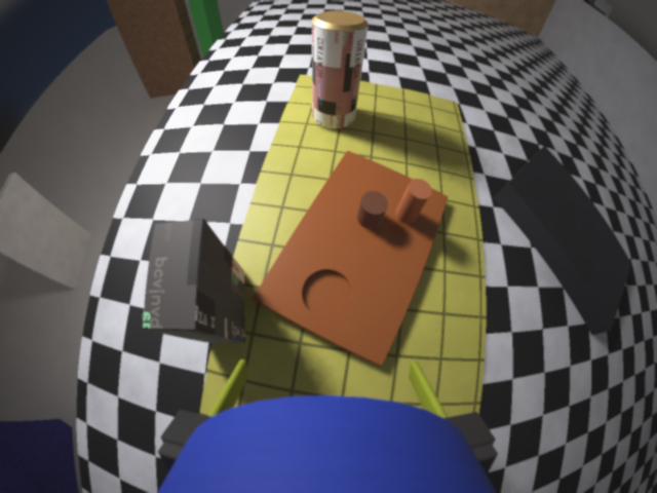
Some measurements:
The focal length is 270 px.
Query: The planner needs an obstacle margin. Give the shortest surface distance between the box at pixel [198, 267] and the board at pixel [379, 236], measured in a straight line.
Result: 0.9 centimetres
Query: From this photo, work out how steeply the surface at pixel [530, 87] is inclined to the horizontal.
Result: 0°
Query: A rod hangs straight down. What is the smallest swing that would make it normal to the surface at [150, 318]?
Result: 0°
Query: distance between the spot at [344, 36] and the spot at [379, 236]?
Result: 18.6 centimetres
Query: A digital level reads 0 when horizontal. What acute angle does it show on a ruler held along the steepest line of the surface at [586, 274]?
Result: 1°
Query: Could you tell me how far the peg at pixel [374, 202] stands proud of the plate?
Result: 2.7 centimetres
